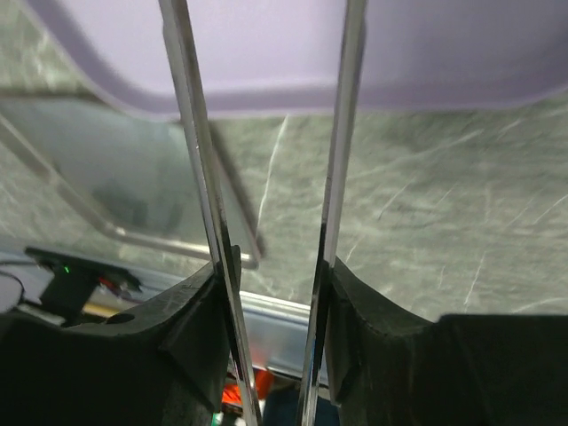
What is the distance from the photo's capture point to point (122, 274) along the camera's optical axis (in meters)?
0.506

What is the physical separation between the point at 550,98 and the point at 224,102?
5.44 inches

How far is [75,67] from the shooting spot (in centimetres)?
17.0

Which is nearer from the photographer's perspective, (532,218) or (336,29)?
(336,29)

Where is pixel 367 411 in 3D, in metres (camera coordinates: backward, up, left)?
(-0.063, -0.036, -0.014)

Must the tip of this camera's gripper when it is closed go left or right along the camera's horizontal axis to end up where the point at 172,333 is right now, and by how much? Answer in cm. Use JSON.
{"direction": "left", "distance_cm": 1.8}

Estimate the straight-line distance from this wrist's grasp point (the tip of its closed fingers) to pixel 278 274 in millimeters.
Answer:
208

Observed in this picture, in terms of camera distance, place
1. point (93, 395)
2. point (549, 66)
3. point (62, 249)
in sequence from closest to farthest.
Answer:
1. point (93, 395)
2. point (549, 66)
3. point (62, 249)

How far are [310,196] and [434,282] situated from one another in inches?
5.11

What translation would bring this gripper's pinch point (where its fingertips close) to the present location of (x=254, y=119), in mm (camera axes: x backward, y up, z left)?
(-37, 67, 14)

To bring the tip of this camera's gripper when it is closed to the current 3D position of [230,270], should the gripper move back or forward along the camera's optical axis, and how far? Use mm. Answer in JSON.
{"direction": "back", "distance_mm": 32}

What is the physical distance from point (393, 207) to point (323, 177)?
47 millimetres

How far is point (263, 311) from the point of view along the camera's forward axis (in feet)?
1.537

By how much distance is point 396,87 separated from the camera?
141mm

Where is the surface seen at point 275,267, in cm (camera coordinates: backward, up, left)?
(-33.9, -5.5, 1.5)

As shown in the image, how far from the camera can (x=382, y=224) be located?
0.232 metres

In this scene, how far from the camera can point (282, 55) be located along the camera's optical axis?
0.480 ft

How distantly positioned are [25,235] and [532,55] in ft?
2.038

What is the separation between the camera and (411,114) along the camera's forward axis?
0.512 ft

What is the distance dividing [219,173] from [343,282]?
15.4 cm

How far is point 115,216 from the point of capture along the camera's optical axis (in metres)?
0.347

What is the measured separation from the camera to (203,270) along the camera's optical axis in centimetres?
11.3

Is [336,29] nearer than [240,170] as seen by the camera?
Yes

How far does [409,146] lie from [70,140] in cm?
23.6

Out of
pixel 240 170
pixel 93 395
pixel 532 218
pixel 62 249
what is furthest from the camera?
pixel 62 249

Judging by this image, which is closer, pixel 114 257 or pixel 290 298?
pixel 290 298

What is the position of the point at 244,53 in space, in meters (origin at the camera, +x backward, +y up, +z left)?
(-0.151, 0.068, 0.020)
